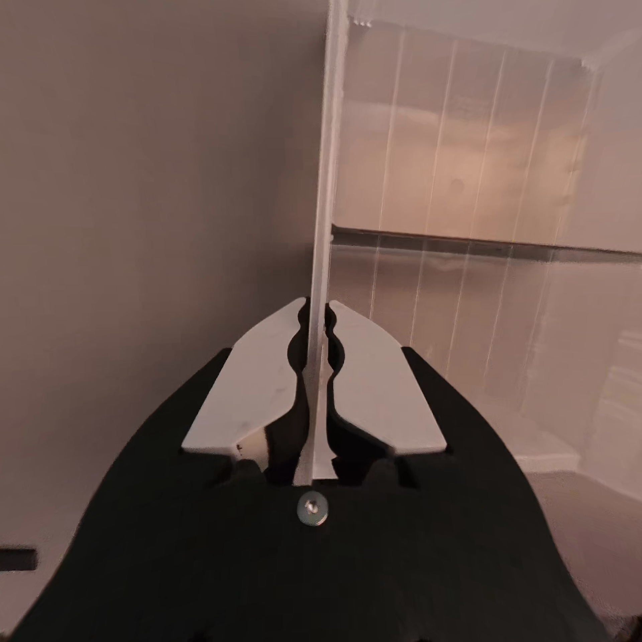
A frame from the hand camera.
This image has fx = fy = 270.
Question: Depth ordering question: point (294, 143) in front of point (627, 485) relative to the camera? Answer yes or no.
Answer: Yes

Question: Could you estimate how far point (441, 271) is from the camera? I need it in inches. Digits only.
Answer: 7.9

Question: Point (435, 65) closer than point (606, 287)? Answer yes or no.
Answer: Yes

